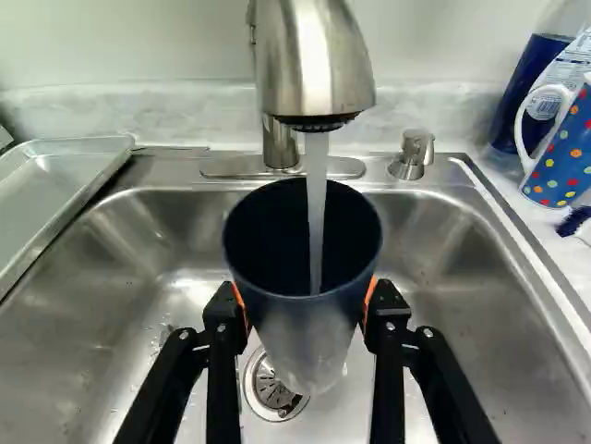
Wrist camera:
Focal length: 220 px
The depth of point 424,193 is thirty-one centimetres.
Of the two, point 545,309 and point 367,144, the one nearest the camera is point 545,309.
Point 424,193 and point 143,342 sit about fifty centimetres from each other.
